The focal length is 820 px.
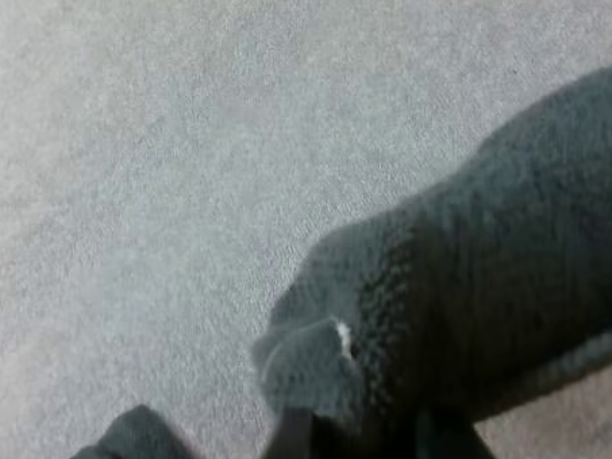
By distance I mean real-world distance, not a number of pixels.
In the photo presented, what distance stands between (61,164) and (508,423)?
0.978 ft

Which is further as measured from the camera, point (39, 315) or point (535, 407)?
point (39, 315)

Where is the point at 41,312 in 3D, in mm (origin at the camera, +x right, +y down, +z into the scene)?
(-155, 49, 491)

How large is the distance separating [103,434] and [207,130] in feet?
0.590

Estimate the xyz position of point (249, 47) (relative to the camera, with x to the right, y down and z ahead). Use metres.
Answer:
(-0.032, -0.102, 0.468)

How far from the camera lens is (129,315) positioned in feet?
1.543

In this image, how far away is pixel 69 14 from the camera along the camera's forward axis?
1.689ft

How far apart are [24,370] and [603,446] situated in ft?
1.055

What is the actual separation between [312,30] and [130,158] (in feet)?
0.425

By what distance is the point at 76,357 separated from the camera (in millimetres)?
478

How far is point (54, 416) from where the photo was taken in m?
0.477

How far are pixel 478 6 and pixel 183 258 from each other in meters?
0.209

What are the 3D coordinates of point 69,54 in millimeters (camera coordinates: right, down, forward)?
(-143, -106, 511)

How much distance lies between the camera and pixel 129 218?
1.574 ft

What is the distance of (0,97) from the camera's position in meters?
0.524

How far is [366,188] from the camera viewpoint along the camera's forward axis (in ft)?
1.413

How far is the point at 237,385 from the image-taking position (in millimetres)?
440

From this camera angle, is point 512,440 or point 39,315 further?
point 39,315

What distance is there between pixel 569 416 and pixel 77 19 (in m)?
0.363

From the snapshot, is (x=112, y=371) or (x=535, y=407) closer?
(x=535, y=407)

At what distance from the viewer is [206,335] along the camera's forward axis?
452 millimetres
